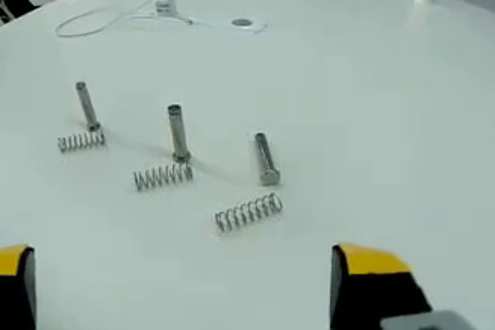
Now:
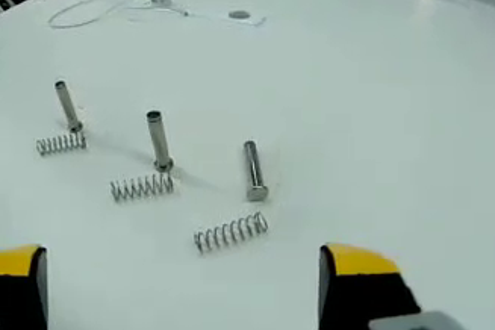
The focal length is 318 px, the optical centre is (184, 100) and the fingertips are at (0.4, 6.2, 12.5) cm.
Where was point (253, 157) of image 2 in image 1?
[263, 147]
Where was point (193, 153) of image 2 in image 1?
[207, 146]
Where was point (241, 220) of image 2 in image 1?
[258, 200]
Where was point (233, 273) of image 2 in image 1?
[248, 257]
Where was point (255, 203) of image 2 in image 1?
[268, 187]
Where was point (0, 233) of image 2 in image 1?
[23, 228]
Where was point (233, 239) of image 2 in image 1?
[251, 219]
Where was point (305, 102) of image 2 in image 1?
[307, 98]
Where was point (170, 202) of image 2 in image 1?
[188, 189]
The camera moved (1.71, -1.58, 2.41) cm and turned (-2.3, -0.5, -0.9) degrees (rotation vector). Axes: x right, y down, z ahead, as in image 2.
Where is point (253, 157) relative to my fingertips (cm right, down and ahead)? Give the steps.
Match in image 1: (263, 147)
Lens distortion: small
Corrected for the turn = (263, 147) rotated by (2.3, 0.5, 0.9) degrees = (265, 135)
Shift in y = 135 - 157 = -22 px
Pixels from centre = 135 - 100 = 35 px
Depth = (focal length · move down - pixels from centre · move ahead) / shift = (318 · (-1.58) - 35 · 2.41) / (-22) = (-502.44 - 84.35) / (-22) = -586.79 / (-22) = 26.7 cm
Right of the camera ≈ 5.9 cm
Down from the camera ≈ 4.9 cm
From the fingertips = (right, down, depth) - fingertips = (5.9, 4.9, 26.7) - (0.4, 6.2, 12.5) = (5.5, -1.3, 14.2) cm
Between the fingers? no
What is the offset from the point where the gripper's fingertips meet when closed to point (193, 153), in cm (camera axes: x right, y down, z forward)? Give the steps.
Match in image 1: (207, 146)
Lens distortion: small
Corrected for the turn = (207, 146) rotated by (2.3, 0.5, 0.9) degrees = (209, 133)
Shift in y = 133 - 153 = -20 px
Pixels from centre = 133 - 100 = 33 px
Depth = (focal length · move down - pixels from centre · move ahead) / shift = (318 · (-1.58) - 33 · 2.41) / (-20) = (-502.44 - 79.53) / (-20) = -581.97 / (-20) = 29.1 cm
Right of the camera = (x - centre x) · depth / focal length = (193 - 184) · 29.1 / 318 = 0.8 cm
Down from the camera = (y - centre y) · depth / focal length = (153 - 100) · 29.1 / 318 = 4.9 cm
From the fingertips = (right, down, depth) - fingertips = (0.8, 4.9, 29.1) - (0.4, 6.2, 12.5) = (0.4, -1.3, 16.6) cm
Between the fingers? no
